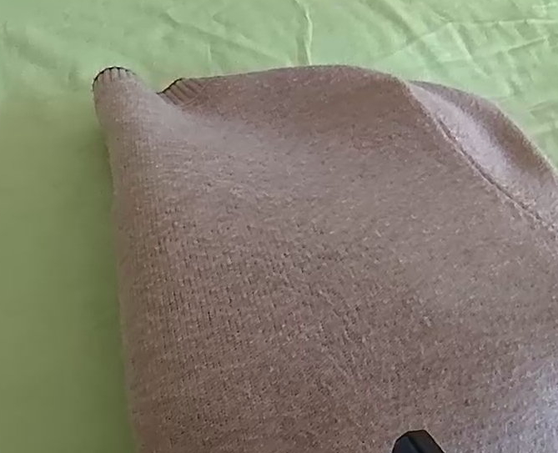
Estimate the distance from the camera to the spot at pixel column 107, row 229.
About 266 mm from the camera.

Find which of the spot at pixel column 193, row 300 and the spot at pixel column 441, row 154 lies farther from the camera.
The spot at pixel column 441, row 154, I'd say.

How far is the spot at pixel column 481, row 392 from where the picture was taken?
Maybe 161 mm.

